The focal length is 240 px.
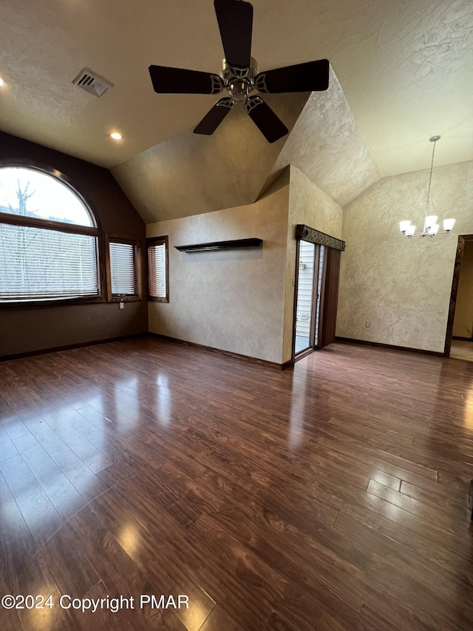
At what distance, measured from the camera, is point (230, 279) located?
4414mm

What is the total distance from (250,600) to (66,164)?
6162mm

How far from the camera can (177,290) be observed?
17.6ft

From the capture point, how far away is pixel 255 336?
416 centimetres

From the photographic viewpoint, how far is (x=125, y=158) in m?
4.50

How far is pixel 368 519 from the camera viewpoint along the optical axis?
4.76ft

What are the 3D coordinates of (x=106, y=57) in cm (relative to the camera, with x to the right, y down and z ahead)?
(-128, -252, 237)

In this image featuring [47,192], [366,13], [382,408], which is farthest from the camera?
[47,192]

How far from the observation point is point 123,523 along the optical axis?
140 centimetres

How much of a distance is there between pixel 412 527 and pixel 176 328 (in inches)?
191

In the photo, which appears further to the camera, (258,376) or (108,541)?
(258,376)

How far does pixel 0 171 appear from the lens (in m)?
3.83

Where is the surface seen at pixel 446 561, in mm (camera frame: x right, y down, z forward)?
(1068, 1250, 1233)

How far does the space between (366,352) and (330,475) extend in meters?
3.74

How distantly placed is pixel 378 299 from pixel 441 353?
1.51 meters

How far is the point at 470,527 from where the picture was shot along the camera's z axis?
142 cm

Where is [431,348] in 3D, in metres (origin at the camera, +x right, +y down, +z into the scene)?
(3.81, 0.63, 4.73)

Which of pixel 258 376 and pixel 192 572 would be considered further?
pixel 258 376

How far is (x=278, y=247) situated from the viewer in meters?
3.76

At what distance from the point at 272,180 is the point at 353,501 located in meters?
3.85

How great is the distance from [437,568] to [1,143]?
6620 millimetres

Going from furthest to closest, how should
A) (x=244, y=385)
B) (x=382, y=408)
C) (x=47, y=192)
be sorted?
1. (x=47, y=192)
2. (x=244, y=385)
3. (x=382, y=408)

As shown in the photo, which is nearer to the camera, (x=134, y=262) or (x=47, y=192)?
(x=47, y=192)
